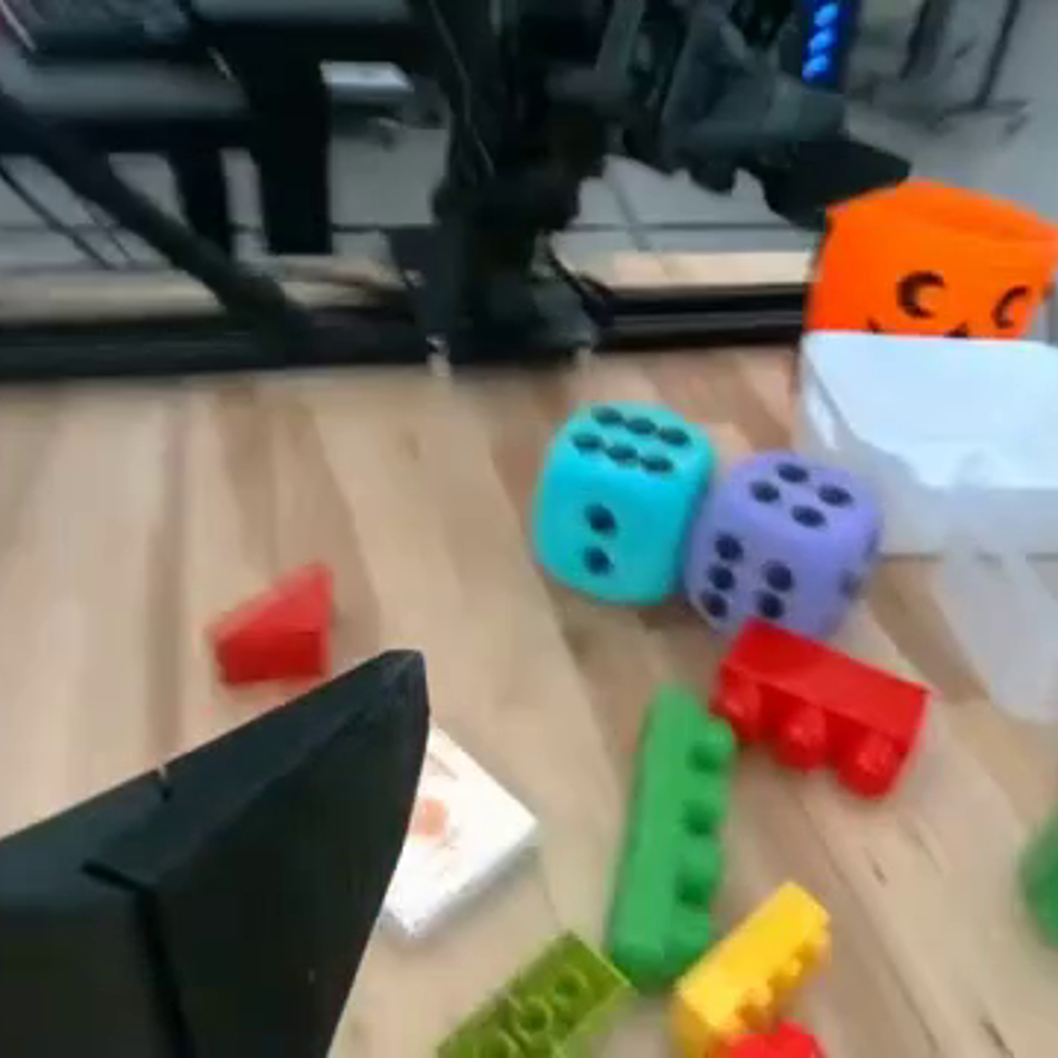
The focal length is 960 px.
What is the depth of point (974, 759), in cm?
46.6
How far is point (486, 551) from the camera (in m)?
0.54
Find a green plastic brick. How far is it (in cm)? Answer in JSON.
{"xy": [671, 868], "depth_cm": 36.6}
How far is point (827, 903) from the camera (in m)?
0.40
